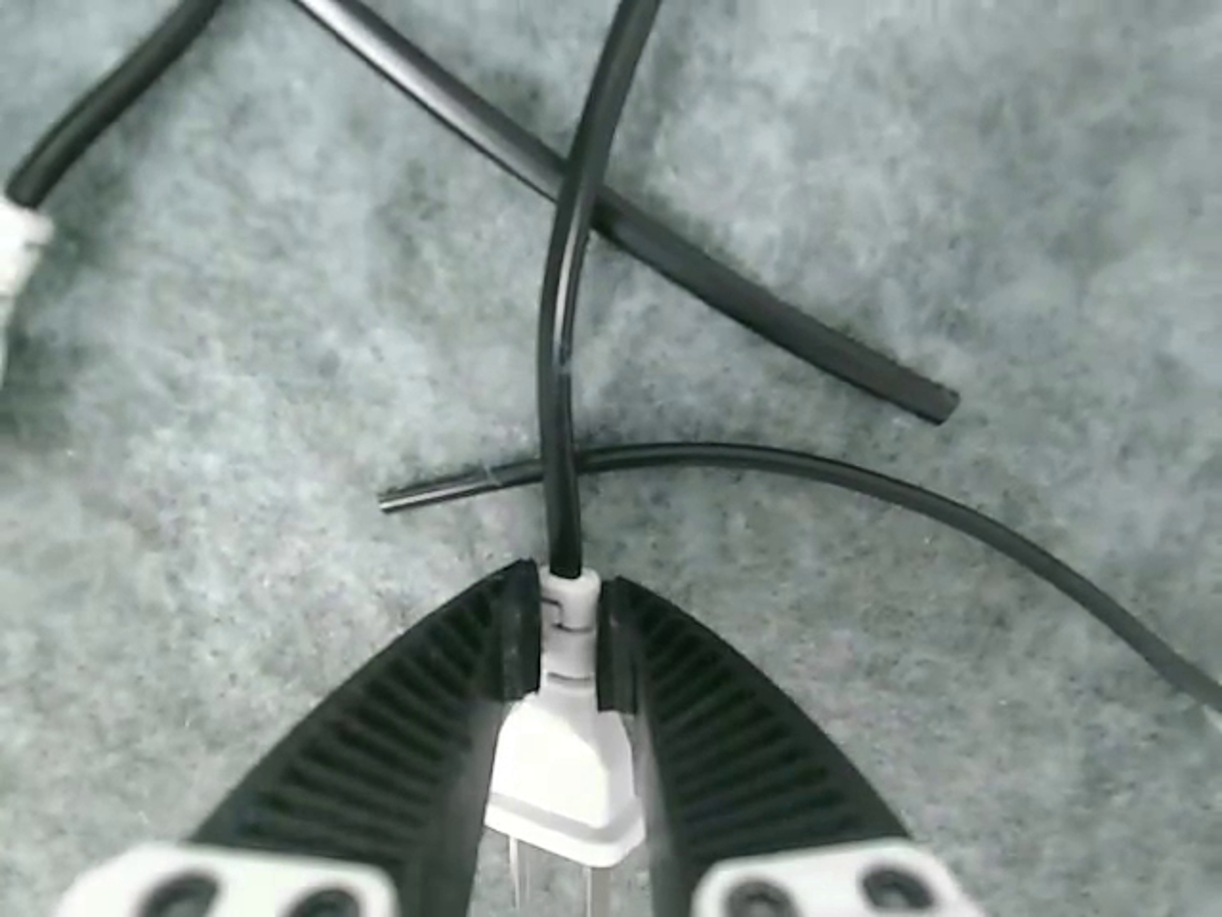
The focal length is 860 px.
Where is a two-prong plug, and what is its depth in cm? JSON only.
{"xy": [568, 767], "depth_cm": 12.5}
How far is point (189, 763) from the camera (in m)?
0.133
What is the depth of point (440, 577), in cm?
12.5
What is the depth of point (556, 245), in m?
0.105
